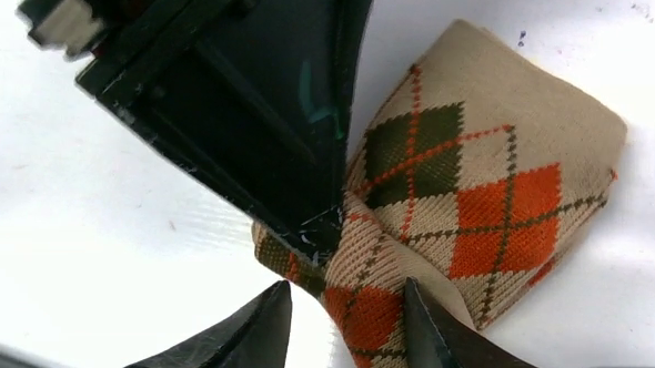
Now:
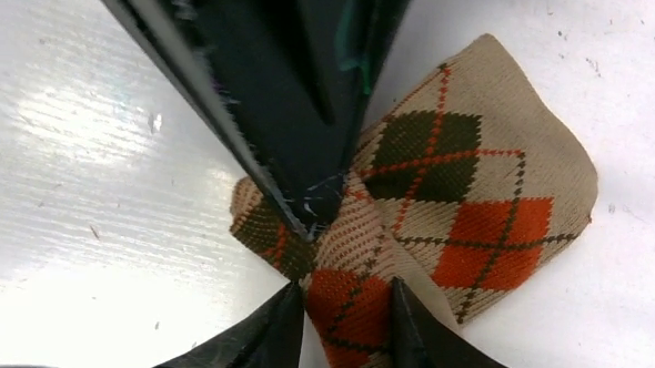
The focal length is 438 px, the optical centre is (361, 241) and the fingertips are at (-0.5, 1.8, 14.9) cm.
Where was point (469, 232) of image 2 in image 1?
[474, 218]
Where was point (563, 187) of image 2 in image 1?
[571, 149]
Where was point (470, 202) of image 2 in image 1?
[463, 190]
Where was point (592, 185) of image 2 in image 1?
[611, 138]
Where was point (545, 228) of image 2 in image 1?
[556, 197]
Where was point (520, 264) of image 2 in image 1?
[533, 240]
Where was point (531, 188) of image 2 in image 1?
[528, 160]
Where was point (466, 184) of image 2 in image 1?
[454, 173]
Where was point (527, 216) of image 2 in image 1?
[529, 190]
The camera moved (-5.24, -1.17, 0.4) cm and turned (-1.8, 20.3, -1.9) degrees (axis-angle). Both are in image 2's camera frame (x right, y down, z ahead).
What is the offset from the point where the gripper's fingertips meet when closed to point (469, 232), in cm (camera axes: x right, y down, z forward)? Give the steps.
In image 1: (474, 218)
Lens distortion: small
With the camera's turn undone = (474, 218) rotated by (1.8, -20.3, 1.9) degrees = (317, 206)
Shift in x = 317 − 469 = -152 px
Pixels from centre = 317 − 361 = -44 px
Depth = (focal length × move right − pixels from centre × move ahead) ÷ shift = (438 × (-5.24) − (-44) × 0.4) ÷ (-152) = (-2295.12 − (-17.6)) ÷ (-152) = -2277.52 ÷ (-152) = 15.0 cm
Right of the camera = (x − centre x) × depth ÷ focal length = (469 − 361) × 15.0 ÷ 438 = 3.7 cm
Down from the camera = (y − centre y) × depth ÷ focal length = (232 − 241) × 15.0 ÷ 438 = -0.3 cm
From the fingertips = (right, down, depth) − fingertips = (3.7, -0.3, 15.0) − (-0.5, 1.8, 14.9) = (4.2, -2.1, 0.1) cm
Would closing now pinch that exact spot? no
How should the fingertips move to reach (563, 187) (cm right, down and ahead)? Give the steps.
In image 1: (571, 149)
Lens distortion: small
With the camera's turn undone = (571, 149) rotated by (1.8, -20.3, 1.9) degrees = (405, 148)
Shift in x = 405 − 563 = -158 px
Pixels from centre = 405 − 361 = 44 px
Depth = (focal length × move right − pixels from centre × move ahead) ÷ shift = (438 × (-5.24) − 44 × 0.4) ÷ (-158) = (-2295.12 − 17.6) ÷ (-158) = -2312.72 ÷ (-158) = 14.6 cm
Right of the camera = (x − centre x) × depth ÷ focal length = (563 − 361) × 14.6 ÷ 438 = 6.7 cm
Down from the camera = (y − centre y) × depth ÷ focal length = (187 − 241) × 14.6 ÷ 438 = -1.8 cm
From the fingertips = (right, down, depth) − fingertips = (6.7, -1.8, 14.6) − (-0.5, 1.8, 14.9) = (7.2, -3.6, -0.3) cm
Would closing now pinch that exact spot? no
